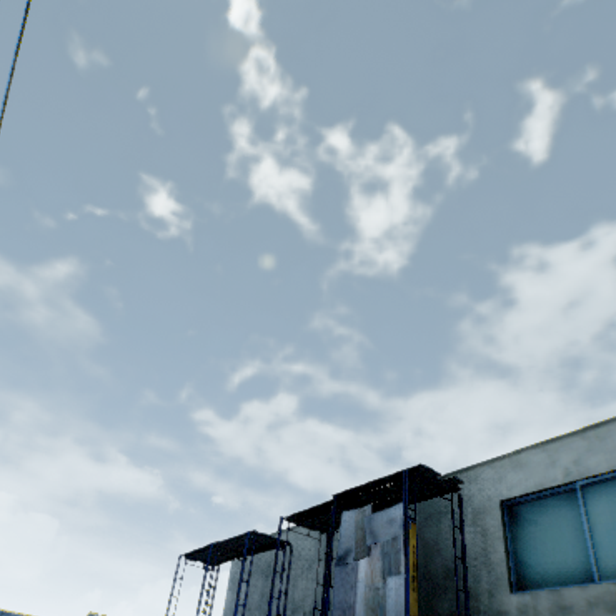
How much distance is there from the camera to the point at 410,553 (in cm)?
1259

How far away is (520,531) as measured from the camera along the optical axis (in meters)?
13.7

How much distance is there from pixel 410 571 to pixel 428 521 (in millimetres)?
3989

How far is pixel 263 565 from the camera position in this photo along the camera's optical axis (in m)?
22.4

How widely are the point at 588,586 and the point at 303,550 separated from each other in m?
11.6

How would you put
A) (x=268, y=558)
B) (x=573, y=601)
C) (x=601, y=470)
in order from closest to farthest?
(x=573, y=601) < (x=601, y=470) < (x=268, y=558)

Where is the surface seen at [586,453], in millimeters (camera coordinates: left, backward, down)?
(-6770, -13110, 3680)

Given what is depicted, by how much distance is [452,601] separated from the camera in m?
14.1

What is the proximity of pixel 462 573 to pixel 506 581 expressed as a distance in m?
1.44

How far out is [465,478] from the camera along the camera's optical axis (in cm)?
1575

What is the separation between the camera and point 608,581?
11.4m

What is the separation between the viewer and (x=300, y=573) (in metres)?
20.0

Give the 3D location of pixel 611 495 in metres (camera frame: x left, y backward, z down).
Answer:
(-6.97, -12.31, 4.43)

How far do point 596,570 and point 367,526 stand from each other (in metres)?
5.37

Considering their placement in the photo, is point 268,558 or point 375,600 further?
point 268,558

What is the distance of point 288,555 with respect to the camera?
21.2m

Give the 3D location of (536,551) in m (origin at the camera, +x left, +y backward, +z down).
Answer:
(-5.68, -13.09, 6.20)

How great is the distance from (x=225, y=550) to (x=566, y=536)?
14650 millimetres

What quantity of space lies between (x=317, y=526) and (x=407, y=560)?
644 centimetres

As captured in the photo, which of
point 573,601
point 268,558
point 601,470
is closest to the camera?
point 573,601

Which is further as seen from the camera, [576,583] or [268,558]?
[268,558]

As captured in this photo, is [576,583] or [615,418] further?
[615,418]

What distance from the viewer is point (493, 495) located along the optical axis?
14669 mm
